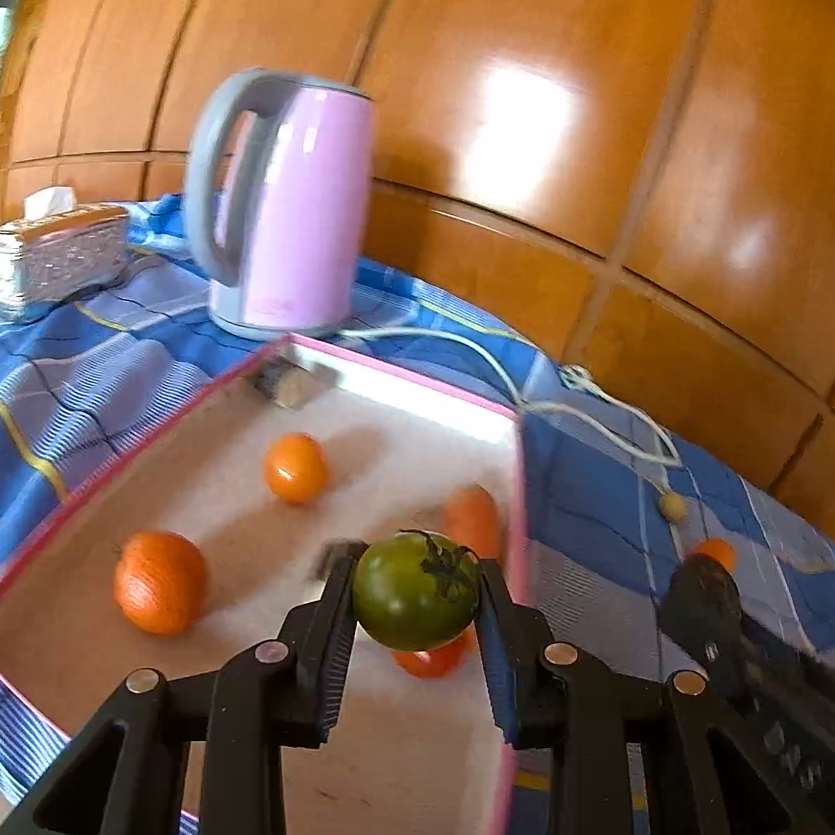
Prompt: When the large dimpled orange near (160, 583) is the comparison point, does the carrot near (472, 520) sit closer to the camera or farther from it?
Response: farther

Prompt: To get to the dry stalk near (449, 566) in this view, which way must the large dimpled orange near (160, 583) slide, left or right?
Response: right

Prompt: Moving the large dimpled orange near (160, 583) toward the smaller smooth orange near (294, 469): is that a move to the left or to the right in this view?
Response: right

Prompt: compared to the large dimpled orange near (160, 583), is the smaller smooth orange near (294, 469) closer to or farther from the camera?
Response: farther

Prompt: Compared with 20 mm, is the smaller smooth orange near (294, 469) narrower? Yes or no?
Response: no

